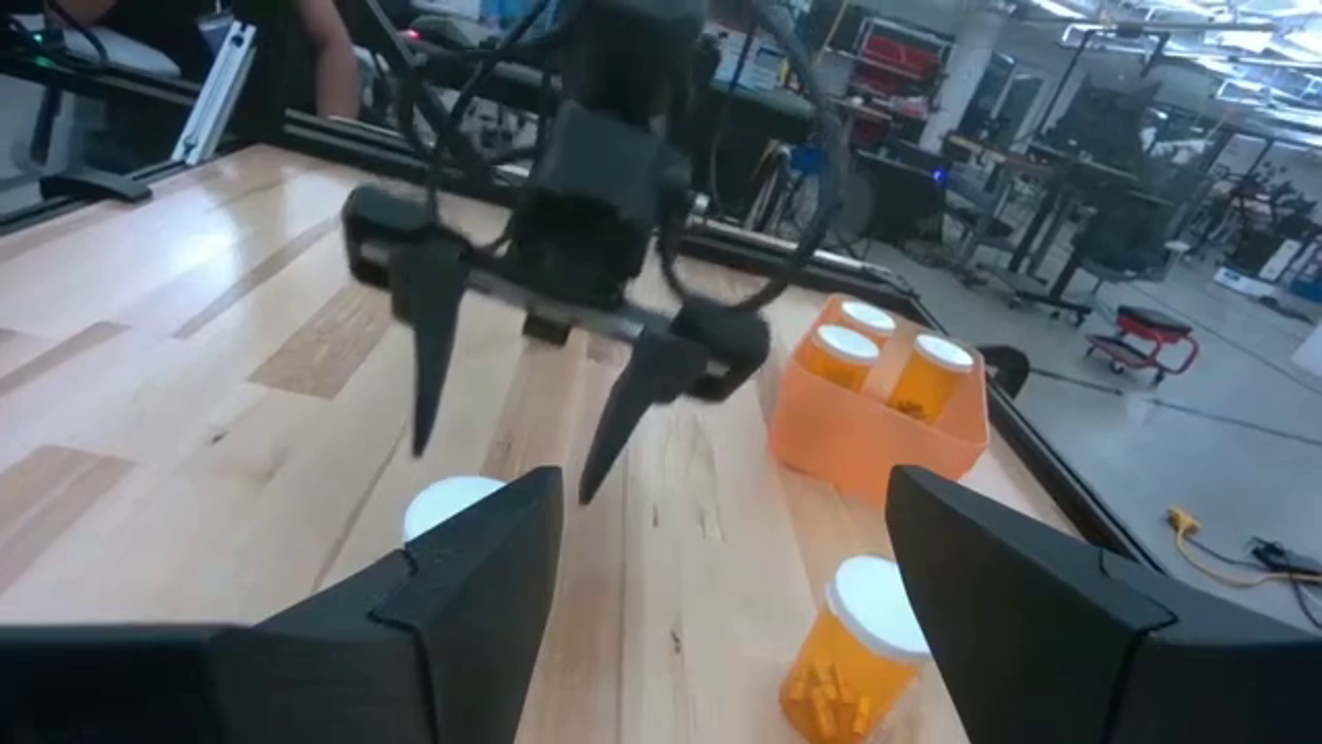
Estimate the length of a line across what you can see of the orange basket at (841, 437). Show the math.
Actual size ≈ 12.4 cm
Opposite edges: (785, 366), (979, 453)
Size in pixels = √((979 − 785)² + (453 − 366)²) = 213 px
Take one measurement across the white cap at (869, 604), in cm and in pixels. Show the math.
Actual size ≈ 4.0 cm
Opposite edges: (852, 558), (890, 658)
Size in pixels = √((890 − 852)² + (658 − 558)²) = 107 px
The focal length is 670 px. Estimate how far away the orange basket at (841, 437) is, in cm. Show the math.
Distance from the camera = focal length × actual size / size in pixels = 670 × 12.4 / 213 = 39.0 cm
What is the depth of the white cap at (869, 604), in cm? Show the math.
Distance from the camera = focal length × actual size / size in pixels = 670 × 4.0 / 107 = 25.0 cm
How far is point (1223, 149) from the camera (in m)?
4.234
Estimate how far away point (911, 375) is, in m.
0.502
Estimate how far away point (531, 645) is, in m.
0.090
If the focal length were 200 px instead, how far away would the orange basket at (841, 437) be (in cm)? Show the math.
Distance from the camera = focal length × actual size / size in pixels = 200 × 12.4 / 213 = 11.6 cm
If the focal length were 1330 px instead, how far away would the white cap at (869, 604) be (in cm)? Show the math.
Distance from the camera = focal length × actual size / size in pixels = 1330 × 4.0 / 107 = 49.7 cm
